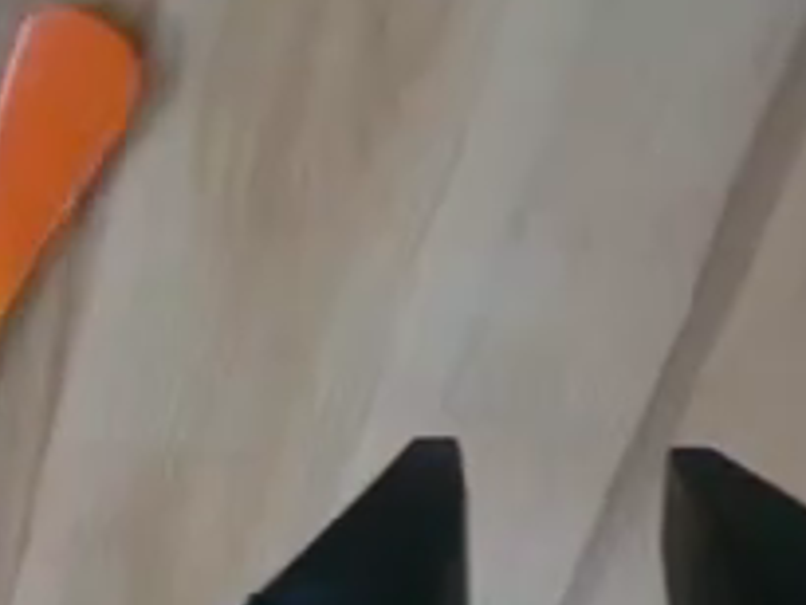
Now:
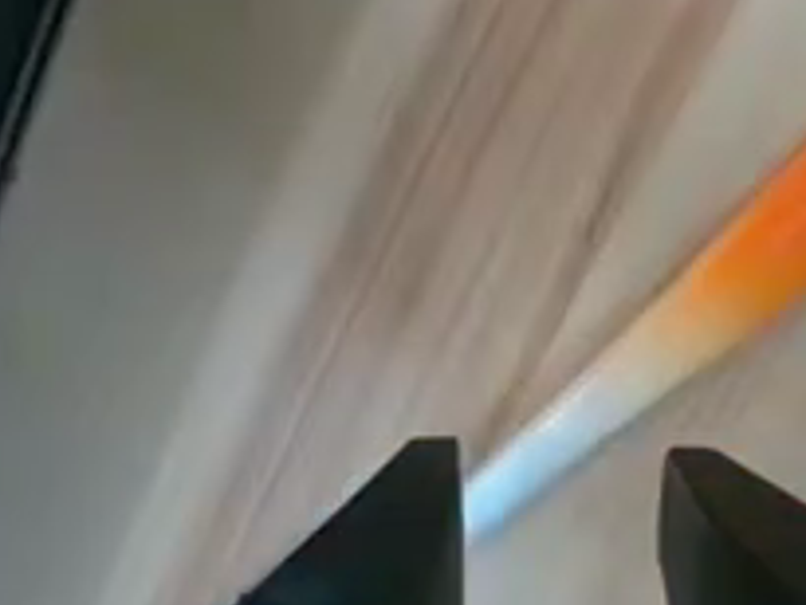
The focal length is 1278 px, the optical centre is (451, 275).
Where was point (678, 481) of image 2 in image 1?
on the gripper
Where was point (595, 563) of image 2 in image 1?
[130, 568]
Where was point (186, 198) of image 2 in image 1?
out of view
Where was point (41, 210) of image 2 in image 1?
out of view
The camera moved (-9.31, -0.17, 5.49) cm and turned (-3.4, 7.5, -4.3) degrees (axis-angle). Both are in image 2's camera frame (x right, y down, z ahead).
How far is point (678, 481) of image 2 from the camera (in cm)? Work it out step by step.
Match in image 1: it moves with the camera, so can't triangulate
Estimated depth: about 10.1 cm
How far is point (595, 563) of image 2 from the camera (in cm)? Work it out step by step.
Match in image 1: (130, 568)
Lens distortion: small
Corrected for the turn = (130, 568) rotated by (3.4, -7.5, 4.3) degrees = (-69, 468)
Shift in x = -69 - 595 = -664 px
Pixels from centre = -69 - 451 = -520 px
Depth = (focal length * move right - pixels from centre * move ahead) / shift = (1278 * (-9.31) - (-520) * 5.49) / (-664) = (-11898.18 - (-2854.8)) / (-664) = -9043.38 / (-664) = 13.6 cm
